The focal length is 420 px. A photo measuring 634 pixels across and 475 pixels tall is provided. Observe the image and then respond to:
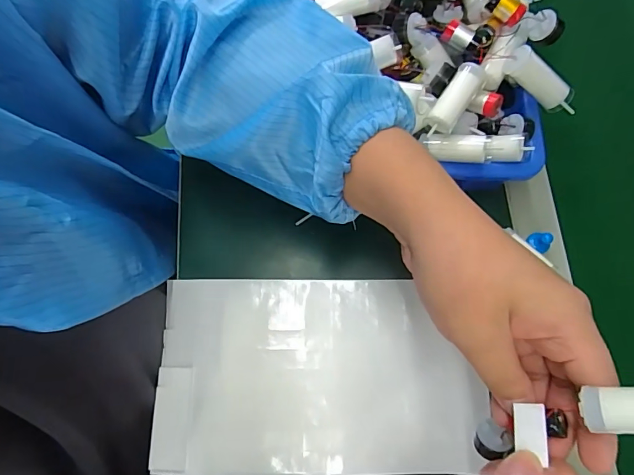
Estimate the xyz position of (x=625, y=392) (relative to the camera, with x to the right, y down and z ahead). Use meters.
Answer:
(0.142, 0.071, 0.195)

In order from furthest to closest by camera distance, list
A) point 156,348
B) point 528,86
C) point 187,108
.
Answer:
point 156,348, point 528,86, point 187,108

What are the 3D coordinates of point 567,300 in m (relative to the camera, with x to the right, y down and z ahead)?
(0.122, 0.031, 0.207)

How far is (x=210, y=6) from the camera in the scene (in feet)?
0.814

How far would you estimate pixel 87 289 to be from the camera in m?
0.246

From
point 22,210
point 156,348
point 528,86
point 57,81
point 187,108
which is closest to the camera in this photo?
point 22,210

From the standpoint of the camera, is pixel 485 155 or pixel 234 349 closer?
pixel 485 155

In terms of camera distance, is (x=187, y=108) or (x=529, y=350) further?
(x=187, y=108)

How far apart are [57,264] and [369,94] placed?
0.190 m

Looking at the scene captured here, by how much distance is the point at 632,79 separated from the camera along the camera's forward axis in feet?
3.301

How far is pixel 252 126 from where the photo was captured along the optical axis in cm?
26.0

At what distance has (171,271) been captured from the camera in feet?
1.190

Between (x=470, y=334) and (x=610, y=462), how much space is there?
94 millimetres

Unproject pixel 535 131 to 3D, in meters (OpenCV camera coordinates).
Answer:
(0.169, -0.082, 0.328)

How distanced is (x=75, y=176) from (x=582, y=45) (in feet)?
3.783

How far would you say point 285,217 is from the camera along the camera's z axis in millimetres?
380

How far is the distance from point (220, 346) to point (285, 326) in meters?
0.055

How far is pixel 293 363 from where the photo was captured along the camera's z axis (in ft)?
1.112

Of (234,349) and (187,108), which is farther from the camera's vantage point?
(234,349)

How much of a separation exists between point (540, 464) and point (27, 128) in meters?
0.290

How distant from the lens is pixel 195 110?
0.919ft

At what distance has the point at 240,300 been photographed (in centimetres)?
35.4

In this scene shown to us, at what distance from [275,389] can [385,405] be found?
85mm
